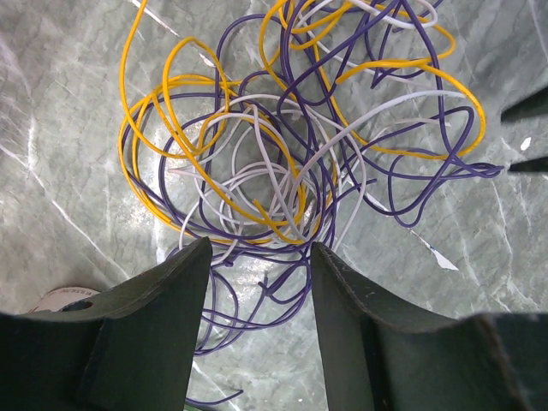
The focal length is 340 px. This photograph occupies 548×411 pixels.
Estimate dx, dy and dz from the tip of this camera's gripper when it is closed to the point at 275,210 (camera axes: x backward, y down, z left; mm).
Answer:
(-54, -16, -7)

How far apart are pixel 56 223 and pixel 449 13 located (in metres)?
0.26

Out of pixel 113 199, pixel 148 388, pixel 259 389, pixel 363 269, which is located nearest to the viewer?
pixel 148 388

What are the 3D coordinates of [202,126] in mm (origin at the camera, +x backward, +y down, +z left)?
(-187, -45, 39)

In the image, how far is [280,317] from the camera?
0.23 metres

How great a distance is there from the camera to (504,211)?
0.708 feet

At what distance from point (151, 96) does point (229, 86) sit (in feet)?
0.14

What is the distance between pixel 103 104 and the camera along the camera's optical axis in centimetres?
18.4

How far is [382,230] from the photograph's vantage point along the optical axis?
0.21 m

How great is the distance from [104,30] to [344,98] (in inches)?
5.27

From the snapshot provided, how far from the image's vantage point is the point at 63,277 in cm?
21.3

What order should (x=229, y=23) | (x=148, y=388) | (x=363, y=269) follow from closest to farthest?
(x=148, y=388) → (x=229, y=23) → (x=363, y=269)

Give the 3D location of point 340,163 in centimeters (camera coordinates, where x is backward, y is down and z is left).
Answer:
(-20.1, -2.6, -4.0)

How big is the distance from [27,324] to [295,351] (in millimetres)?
222

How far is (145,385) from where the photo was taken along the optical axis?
0.08 m

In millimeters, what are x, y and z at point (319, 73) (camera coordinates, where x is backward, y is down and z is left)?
(-182, -73, -26)

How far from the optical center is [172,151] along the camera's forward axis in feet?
0.64

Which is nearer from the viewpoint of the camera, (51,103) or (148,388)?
(148,388)

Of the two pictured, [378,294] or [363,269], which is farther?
[363,269]

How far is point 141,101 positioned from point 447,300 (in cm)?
23.6

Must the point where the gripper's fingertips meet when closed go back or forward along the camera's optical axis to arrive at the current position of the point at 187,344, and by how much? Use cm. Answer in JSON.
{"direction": "back", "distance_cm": 3.6}

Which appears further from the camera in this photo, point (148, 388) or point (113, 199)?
point (113, 199)

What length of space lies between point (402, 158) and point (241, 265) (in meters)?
0.12

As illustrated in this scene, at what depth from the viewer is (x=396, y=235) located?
217 millimetres

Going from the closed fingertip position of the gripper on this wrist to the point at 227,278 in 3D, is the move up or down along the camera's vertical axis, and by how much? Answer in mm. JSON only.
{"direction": "down", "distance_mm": 29}

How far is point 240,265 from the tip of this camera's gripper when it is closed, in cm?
7.2

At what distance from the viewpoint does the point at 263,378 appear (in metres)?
0.25
